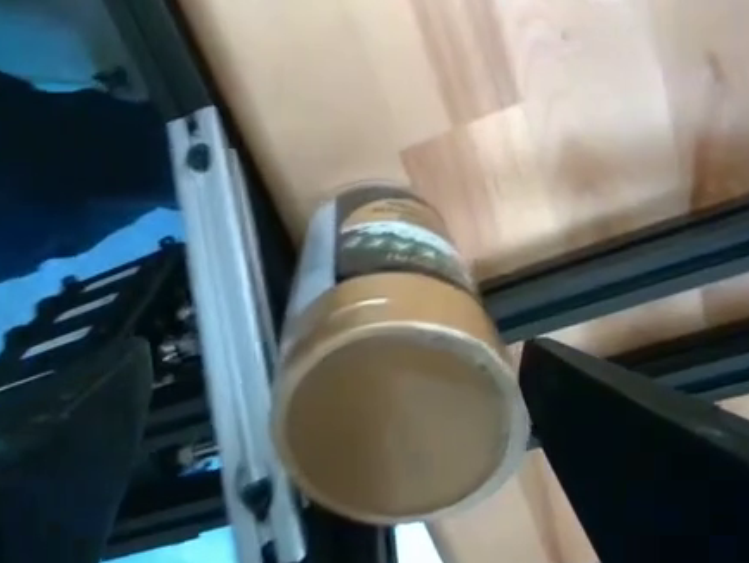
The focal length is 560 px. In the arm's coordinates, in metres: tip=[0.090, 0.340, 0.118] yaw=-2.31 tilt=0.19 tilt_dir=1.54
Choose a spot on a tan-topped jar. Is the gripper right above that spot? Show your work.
Tan-topped jar: at (390, 394)
Spot straight below the gripper: (355, 279)
Offset right in the picture ≈ 0.009 m
Offset up in the picture ≈ -0.020 m
Picture right, in the arm's axes = (cos(yaw), sin(yaw)) = (cos(-2.31), sin(-2.31)) = (-0.674, -0.739)
Picture up, in the arm's axes = (-sin(yaw), cos(yaw)) = (0.739, -0.674)
Move = offset right * picture right + offset up * picture up = 0.009 * (-0.674, -0.739) + (-0.020) * (0.739, -0.674) = (-0.021, 0.007) m
Target = tip + move = (0.090, 0.340) + (-0.021, 0.007) = (0.069, 0.347) m
Length of the move = sqrt((-0.021)^2 + 0.007^2) = 0.022 m
Lined up (within 0.02 m)? 0.022 >= 0.02, so no
